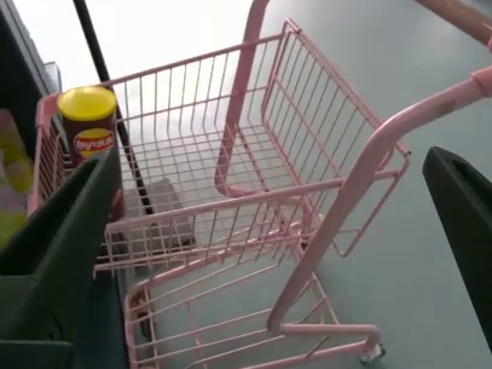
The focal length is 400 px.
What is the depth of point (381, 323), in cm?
117.1
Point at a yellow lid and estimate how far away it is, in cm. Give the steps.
Pixel: (86, 102)
Opposite edges: (57, 103), (116, 103)
Size in the image = 116 - 57 = 59 px
Real size ≈ 7.0 cm
Distance from the camera = focal length · real size / size in the image = 400 · 7.0 / 59 = 47.5 cm
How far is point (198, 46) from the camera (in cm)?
230.5
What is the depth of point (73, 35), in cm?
227.0
